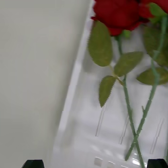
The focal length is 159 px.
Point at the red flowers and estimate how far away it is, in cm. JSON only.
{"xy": [121, 11], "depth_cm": 21.8}
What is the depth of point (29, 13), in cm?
32.0
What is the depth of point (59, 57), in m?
0.316
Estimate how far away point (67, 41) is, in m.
0.312
